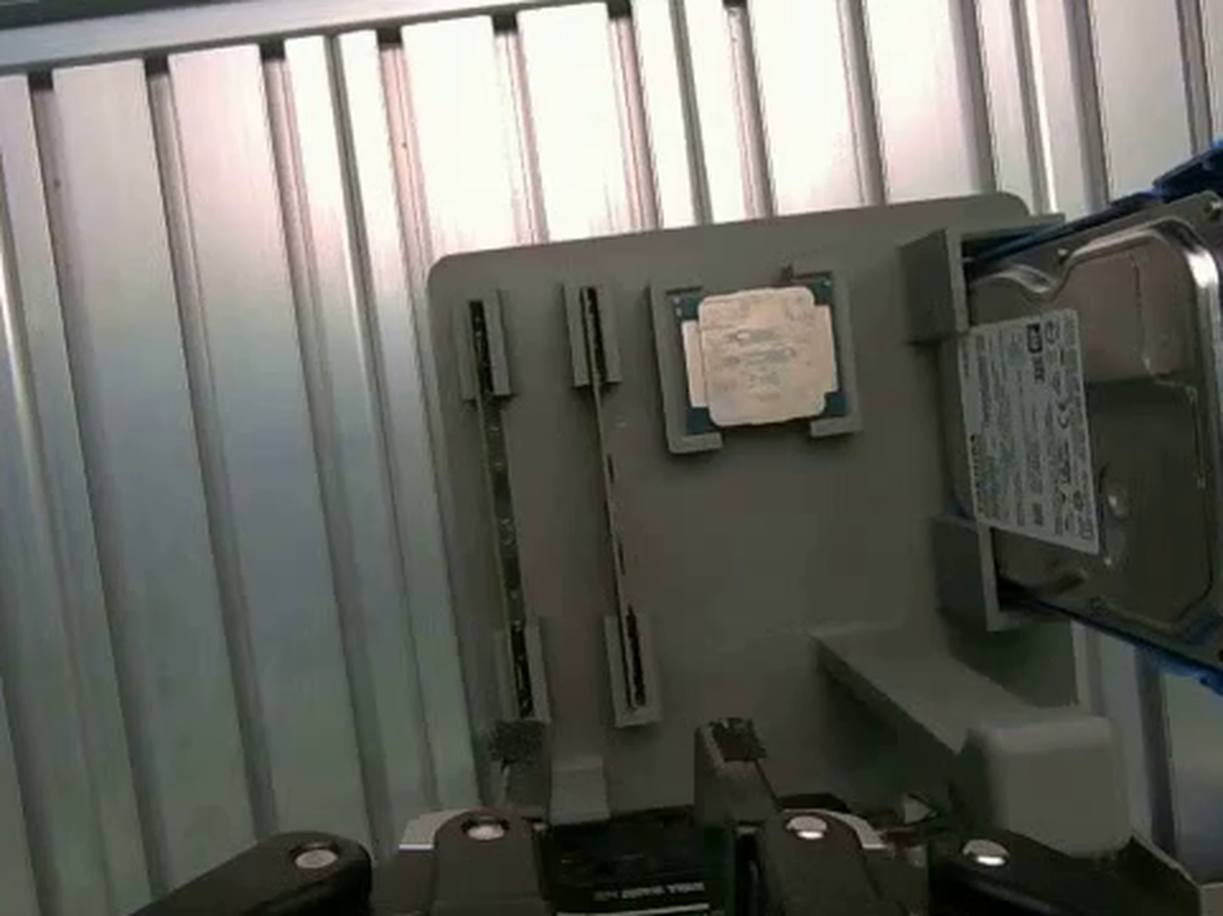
Which direction, left or right in the image, do you nudge the ram at (502, 512) to move it nearer the silver CPU at (766, 357)? Format: JSON -> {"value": "right"}
If the camera photo were rotated 180 degrees, which side of the silver CPU at (766, 357) would the hard drive at (1117, 461) appear on: right or left? Format: JSON -> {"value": "left"}
Starting at the ram at (502, 512) and applying the offset to the hard drive at (1117, 461) twice, on which side of the hard drive at (1117, 461) do you land, left or right? Format: JSON -> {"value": "right"}
